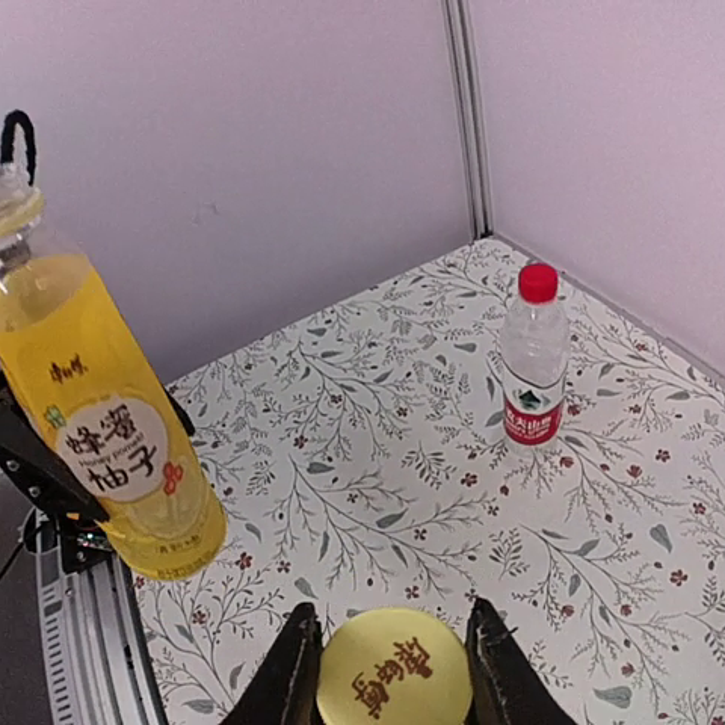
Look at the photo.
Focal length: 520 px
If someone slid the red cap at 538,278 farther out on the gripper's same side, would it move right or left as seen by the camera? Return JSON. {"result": "right"}
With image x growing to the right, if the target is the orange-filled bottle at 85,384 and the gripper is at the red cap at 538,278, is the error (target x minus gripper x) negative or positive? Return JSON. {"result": "negative"}
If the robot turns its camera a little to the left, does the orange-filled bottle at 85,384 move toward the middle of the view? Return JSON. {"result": "yes"}
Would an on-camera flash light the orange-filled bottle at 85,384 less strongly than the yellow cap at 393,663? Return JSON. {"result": "yes"}
